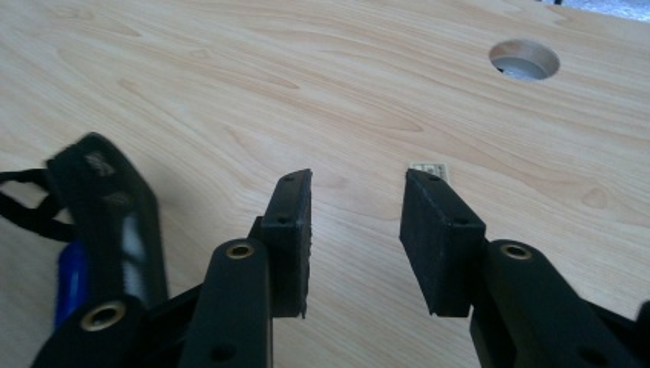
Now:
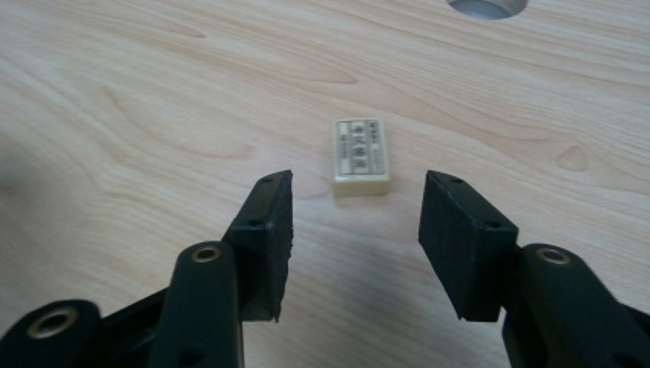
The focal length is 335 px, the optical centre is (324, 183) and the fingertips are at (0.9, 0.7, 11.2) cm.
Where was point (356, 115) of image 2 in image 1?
[424, 158]
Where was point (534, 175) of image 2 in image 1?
[563, 210]
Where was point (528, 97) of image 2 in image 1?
[559, 147]
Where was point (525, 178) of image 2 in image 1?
[556, 212]
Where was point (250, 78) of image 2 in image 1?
[338, 124]
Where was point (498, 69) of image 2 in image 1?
[535, 123]
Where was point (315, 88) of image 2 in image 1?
[389, 134]
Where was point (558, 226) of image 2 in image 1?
[582, 249]
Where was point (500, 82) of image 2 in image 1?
[536, 133]
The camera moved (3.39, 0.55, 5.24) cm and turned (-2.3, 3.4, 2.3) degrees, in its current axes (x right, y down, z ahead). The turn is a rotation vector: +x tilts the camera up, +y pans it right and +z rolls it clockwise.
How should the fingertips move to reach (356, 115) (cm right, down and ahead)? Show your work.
Match in image 1: (424, 158)
Lens distortion: small
Corrected for the turn = (424, 158) rotated by (2.3, -3.4, -2.3) degrees = (402, 141)
Parallax in x = 402 - 356 = 46 px
Pixels from centre = 402 - 324 = 78 px
Depth = (focal length * move right - pixels from centre * move ahead) / parallax = (335 * 3.39 - 78 * 5.24) / 46 = (1135.65 - 408.72) / 46 = 726.93 / 46 = 15.8 cm
Right of the camera = (x - centre x) * depth / focal length = (356 - 324) * 15.8 / 335 = 1.5 cm
Down from the camera = (y - centre y) * depth / focal length = (115 - 183) * 15.8 / 335 = -3.2 cm
From the fingertips = (right, down, depth) - fingertips = (1.5, -3.2, 15.8) - (0.9, 0.7, 11.2) = (0.6, -3.9, 4.6) cm
If I closed now, would that point be between the fingertips? no
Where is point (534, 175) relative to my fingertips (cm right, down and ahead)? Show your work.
Match in image 1: (563, 210)
Lens distortion: small
Corrected for the turn = (563, 210) rotated by (2.3, -3.4, -2.3) degrees = (534, 187)
Parallax in y = 187 - 175 = 12 px
Pixels from centre = 187 - 183 = 4 px
Depth = (focal length * move down - pixels from centre * move ahead) / parallax = (335 * 0.55 - 4 * 5.24) / 12 = (184.25 - 20.96) / 12 = 163.29 / 12 = 13.6 cm
Right of the camera = (x - centre x) * depth / focal length = (534 - 324) * 13.6 / 335 = 8.5 cm
Down from the camera = (y - centre y) * depth / focal length = (175 - 183) * 13.6 / 335 = -0.3 cm
From the fingertips = (right, down, depth) - fingertips = (8.5, -0.3, 13.6) - (0.9, 0.7, 11.2) = (7.6, -1.0, 2.4) cm
If I closed now, would that point be between the fingertips? no
